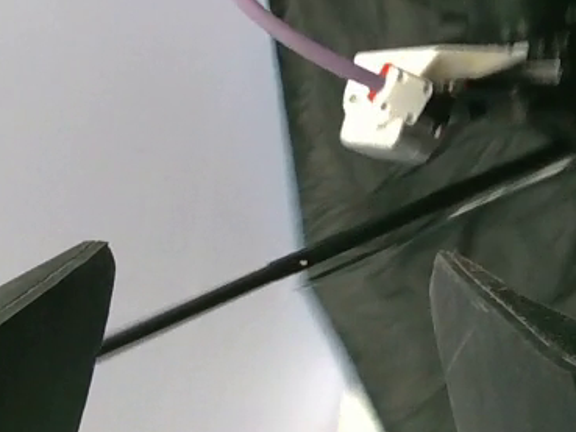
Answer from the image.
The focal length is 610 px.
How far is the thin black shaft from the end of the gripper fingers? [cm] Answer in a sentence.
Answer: The distance separating the thin black shaft from the fingertips is 43.9 centimeters.
